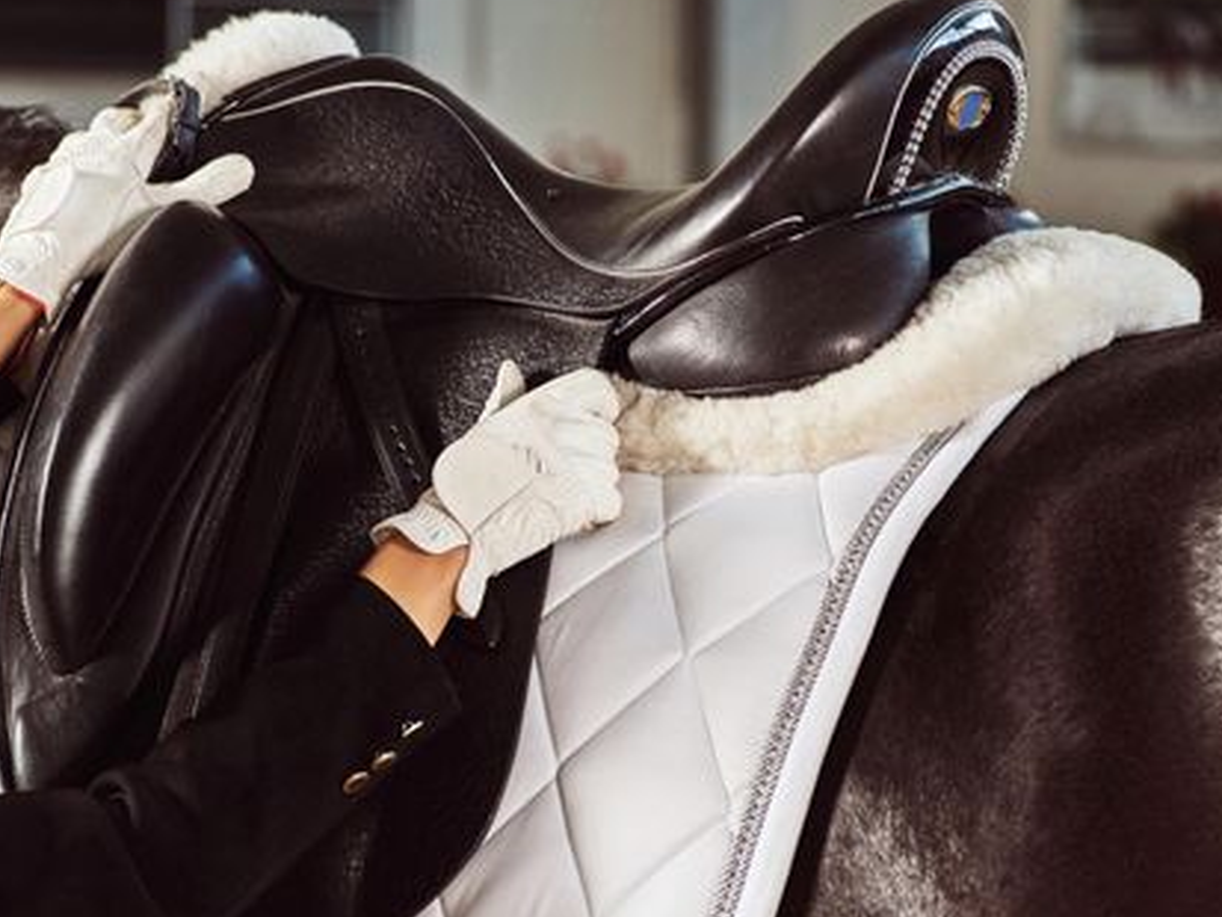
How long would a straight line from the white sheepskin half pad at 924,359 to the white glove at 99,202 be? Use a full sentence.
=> The straight-line distance between the white sheepskin half pad at 924,359 and the white glove at 99,202 is 0.56 m.
